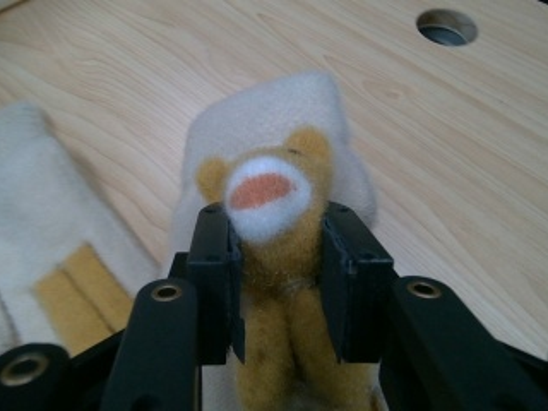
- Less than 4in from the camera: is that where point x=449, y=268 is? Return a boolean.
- false
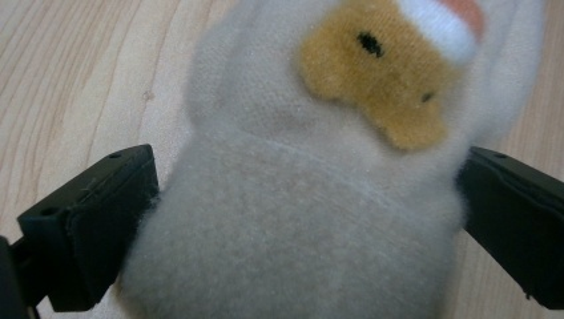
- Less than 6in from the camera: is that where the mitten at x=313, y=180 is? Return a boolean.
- true
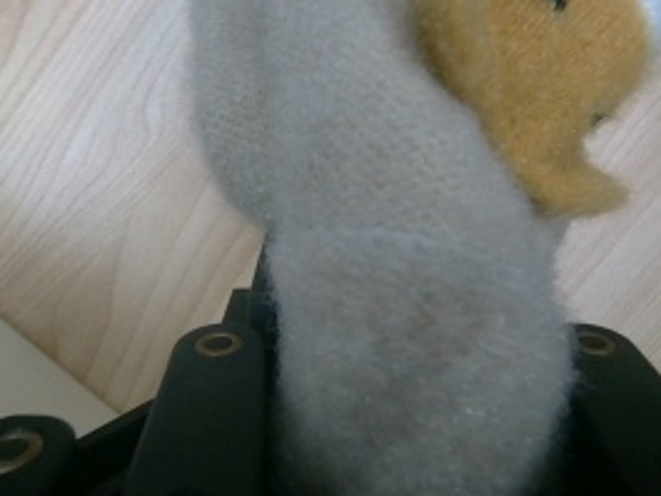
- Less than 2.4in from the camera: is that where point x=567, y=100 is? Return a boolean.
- false
